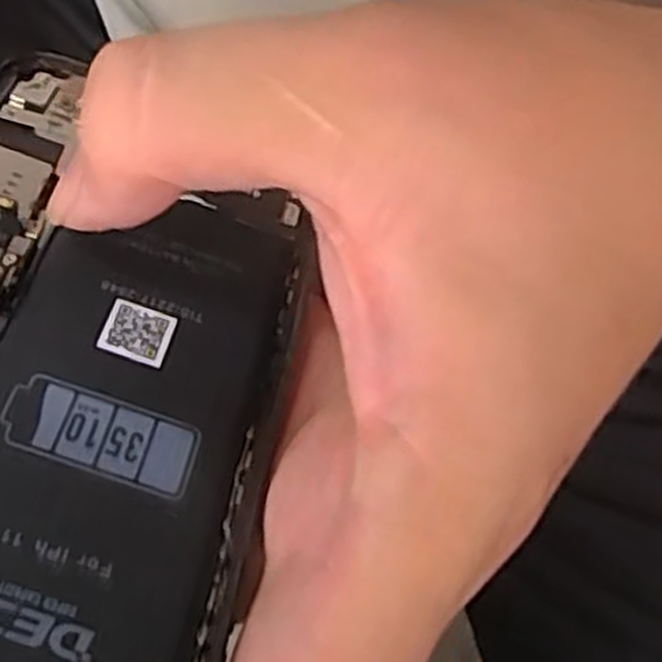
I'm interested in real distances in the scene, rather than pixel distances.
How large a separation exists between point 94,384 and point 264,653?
50mm

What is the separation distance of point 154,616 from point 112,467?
0.077 ft

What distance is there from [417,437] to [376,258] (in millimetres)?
26

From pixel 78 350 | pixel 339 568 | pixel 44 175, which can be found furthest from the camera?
pixel 44 175

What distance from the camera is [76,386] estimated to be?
140 millimetres

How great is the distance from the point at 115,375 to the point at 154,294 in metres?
0.018

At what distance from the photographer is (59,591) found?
12.0 cm

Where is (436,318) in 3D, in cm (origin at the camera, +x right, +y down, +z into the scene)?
(1.4, -0.2, 12.4)

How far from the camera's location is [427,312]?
12.5cm

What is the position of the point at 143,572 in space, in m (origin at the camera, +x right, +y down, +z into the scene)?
(-0.027, 0.035, 0.126)

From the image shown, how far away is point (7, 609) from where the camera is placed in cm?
11.7

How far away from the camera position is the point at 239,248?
0.170 meters

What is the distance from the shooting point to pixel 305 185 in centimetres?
12.4

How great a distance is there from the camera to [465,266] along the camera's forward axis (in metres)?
0.124

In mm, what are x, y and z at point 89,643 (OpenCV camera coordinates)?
(-33, 42, 118)

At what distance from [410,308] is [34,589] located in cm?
6.5

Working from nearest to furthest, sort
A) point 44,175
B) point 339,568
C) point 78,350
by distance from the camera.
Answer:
1. point 339,568
2. point 78,350
3. point 44,175

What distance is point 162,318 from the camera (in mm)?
153

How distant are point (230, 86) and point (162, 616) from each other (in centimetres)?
7.4

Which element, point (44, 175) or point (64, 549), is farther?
point (44, 175)

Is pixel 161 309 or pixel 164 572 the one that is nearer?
pixel 164 572

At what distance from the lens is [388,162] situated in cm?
12.2

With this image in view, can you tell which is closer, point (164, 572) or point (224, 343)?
point (164, 572)
